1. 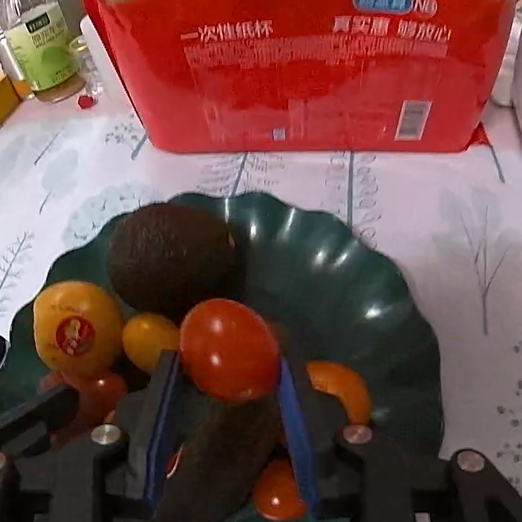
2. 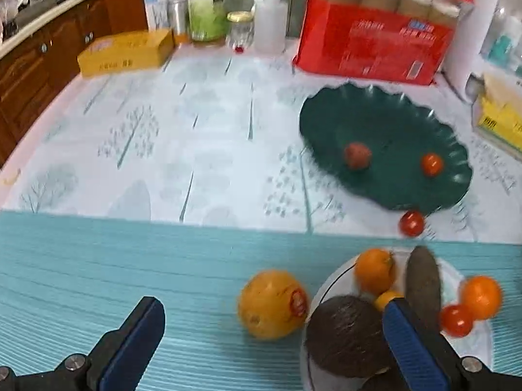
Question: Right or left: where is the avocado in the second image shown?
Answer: right

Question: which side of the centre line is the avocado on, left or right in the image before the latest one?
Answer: left

